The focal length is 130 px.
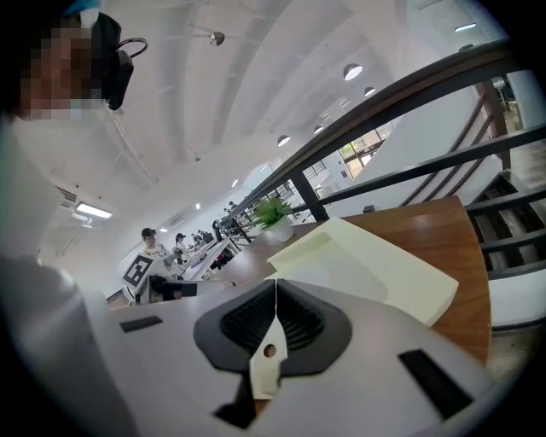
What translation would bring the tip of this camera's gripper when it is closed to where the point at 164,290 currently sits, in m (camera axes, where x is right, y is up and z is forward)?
(-0.146, -0.047, 0.025)

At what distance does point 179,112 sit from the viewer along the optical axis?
199.9 cm

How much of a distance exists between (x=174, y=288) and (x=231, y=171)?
483.6cm

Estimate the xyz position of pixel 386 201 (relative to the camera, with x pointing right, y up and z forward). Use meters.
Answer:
(1.529, 0.237, 1.469)

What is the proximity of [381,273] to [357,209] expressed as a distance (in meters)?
2.136

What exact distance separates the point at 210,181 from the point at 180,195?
1.096m

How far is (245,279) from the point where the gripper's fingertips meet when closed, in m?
0.439

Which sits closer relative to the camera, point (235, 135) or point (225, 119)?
point (225, 119)

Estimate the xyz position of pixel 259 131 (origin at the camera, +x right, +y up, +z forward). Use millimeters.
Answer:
(-617, 3397, 4479)

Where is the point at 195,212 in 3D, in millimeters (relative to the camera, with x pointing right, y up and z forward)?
(-2904, 218, 4279)

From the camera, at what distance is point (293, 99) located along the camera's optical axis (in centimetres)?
349.6

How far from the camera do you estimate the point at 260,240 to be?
2.667 feet

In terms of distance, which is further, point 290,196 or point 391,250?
point 290,196

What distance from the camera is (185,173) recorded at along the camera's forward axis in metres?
3.626

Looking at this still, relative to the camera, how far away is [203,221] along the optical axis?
445.9 cm

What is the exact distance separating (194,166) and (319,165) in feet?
16.966

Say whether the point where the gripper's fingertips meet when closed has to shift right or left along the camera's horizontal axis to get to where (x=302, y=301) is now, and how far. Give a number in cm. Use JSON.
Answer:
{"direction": "right", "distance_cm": 2.4}

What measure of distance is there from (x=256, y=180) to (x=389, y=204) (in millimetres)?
4602

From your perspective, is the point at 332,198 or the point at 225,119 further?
the point at 225,119

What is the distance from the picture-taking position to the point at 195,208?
13.957 ft

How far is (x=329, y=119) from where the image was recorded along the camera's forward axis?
15.003 ft

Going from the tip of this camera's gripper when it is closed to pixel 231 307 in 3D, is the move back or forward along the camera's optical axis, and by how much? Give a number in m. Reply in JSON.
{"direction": "back", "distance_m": 0.042}

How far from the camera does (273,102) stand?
334.3cm

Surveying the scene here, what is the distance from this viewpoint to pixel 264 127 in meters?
4.402

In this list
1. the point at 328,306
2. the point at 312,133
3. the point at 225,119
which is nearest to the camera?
the point at 328,306

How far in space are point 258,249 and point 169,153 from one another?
13.410ft

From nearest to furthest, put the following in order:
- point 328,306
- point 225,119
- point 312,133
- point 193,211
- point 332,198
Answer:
point 328,306 → point 332,198 → point 225,119 → point 193,211 → point 312,133
